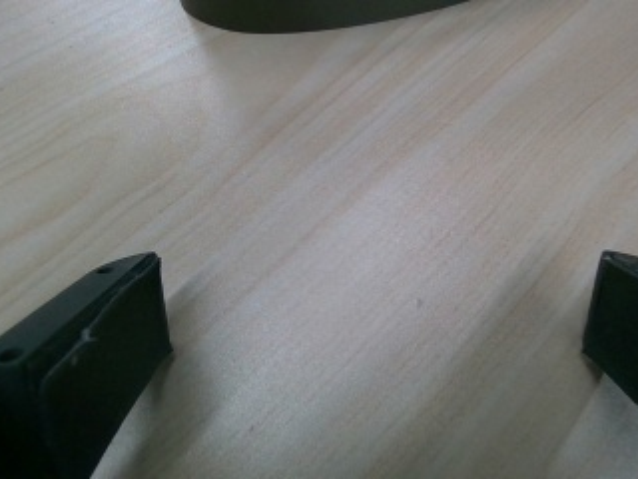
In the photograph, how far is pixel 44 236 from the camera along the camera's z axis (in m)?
0.110

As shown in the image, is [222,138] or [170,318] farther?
[222,138]

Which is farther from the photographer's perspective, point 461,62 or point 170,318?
point 461,62

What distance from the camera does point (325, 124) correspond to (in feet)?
0.402

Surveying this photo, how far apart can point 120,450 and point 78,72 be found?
108 millimetres

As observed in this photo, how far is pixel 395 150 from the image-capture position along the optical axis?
0.388 ft

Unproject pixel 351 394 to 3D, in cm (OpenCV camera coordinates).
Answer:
(0.7, 3.3, 9.2)

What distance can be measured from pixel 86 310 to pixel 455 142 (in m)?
0.098

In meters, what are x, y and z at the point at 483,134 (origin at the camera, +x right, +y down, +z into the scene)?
(0.046, -0.029, 0.120)

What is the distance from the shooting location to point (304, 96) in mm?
127

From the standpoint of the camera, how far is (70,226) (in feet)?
0.363

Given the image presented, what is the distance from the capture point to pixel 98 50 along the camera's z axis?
13.6 cm

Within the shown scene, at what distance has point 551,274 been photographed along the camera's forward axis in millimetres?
103

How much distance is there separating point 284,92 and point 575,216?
0.087 m

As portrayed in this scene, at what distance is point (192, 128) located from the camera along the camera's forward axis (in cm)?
12.3

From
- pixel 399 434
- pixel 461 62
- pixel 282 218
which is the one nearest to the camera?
pixel 399 434

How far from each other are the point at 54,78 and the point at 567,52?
158 mm

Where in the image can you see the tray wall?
(310,10)
